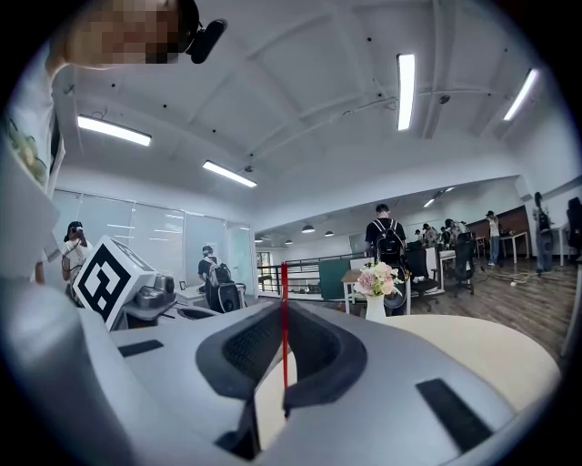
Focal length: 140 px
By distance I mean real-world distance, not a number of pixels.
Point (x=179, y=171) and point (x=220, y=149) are 1.16 metres apart.
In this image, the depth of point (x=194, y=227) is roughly 2.69 metres.
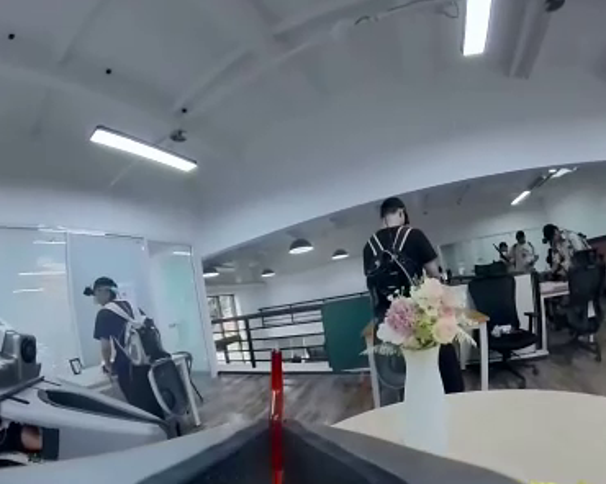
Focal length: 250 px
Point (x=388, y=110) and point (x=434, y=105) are 0.56 metres apart.
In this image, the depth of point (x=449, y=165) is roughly 2.67 metres.
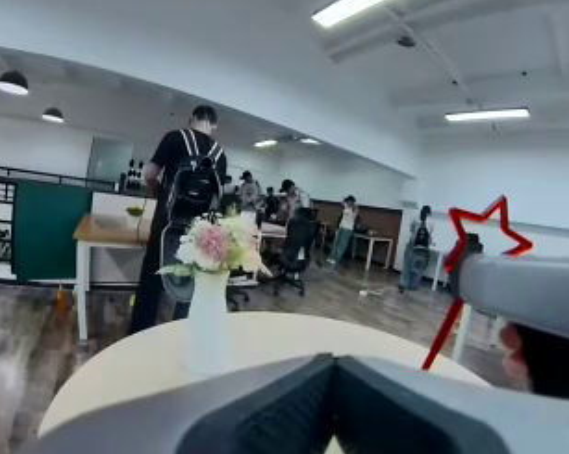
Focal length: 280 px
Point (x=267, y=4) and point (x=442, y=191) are 4.23 metres apart.
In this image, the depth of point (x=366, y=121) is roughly 4.11 metres.
